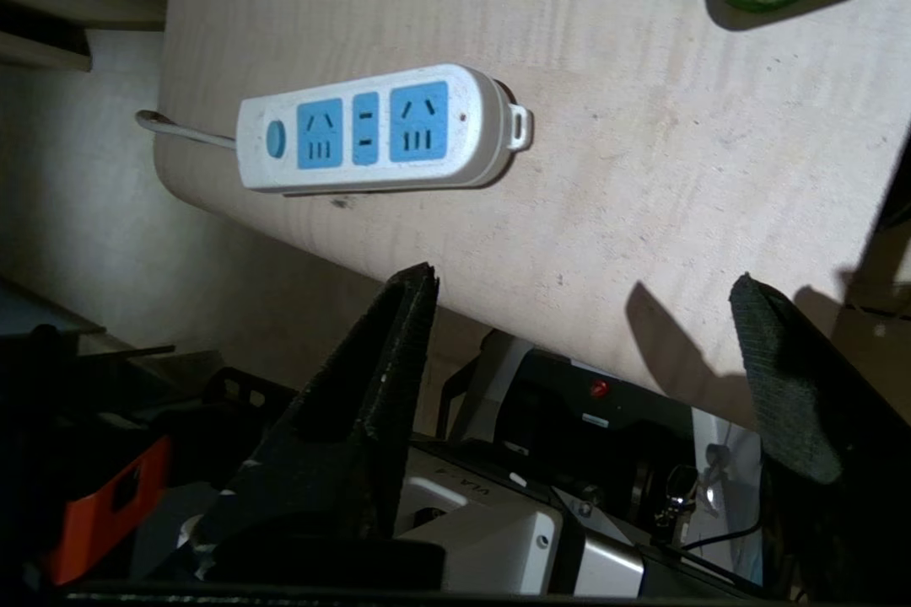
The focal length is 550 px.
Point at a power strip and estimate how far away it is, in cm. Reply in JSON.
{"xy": [417, 129], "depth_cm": 24.9}
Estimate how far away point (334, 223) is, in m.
0.323
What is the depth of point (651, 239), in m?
0.228
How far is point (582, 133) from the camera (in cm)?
24.2
